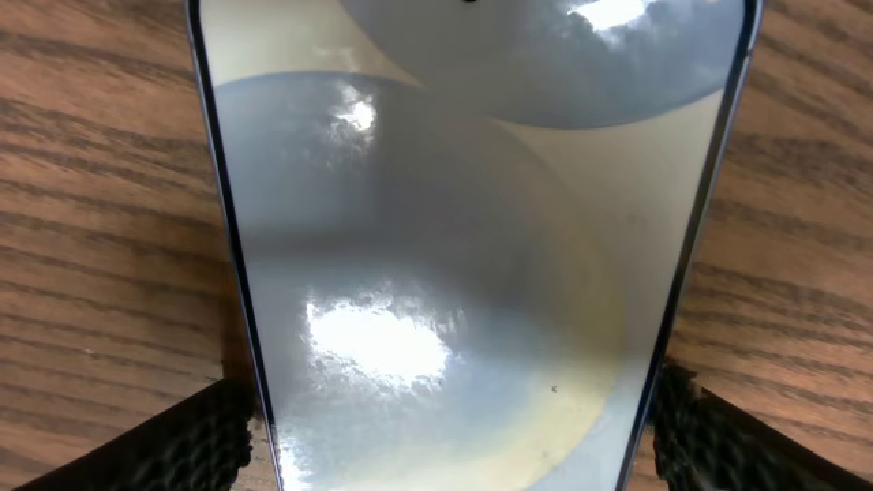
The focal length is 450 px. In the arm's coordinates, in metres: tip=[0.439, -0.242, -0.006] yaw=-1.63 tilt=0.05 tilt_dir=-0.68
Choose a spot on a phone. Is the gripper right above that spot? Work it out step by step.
Phone: pixel (468, 143)
Where the gripper would land: (433, 403)
Error right in the picture ≈ 0.006 m
Error up in the picture ≈ 0.055 m
Picture right, in the arm's axes = (cos(yaw), sin(yaw)) = (cos(-1.63), sin(-1.63)) = (-0.059, -0.998)
Picture up, in the arm's axes = (-sin(yaw), cos(yaw)) = (0.998, -0.059)
Move = error right · picture right + error up · picture up = 0.006 · (-0.059, -0.998) + 0.055 · (0.998, -0.059) = (0.055, -0.009) m
New position = tip + move = (0.439, -0.242) + (0.055, -0.009) = (0.494, -0.251) m
Distance to move = √(0.055² + (-0.009)²) = 0.056 m
Lined up (within 0.02 m)? 0.056 ≥ 0.02, so no
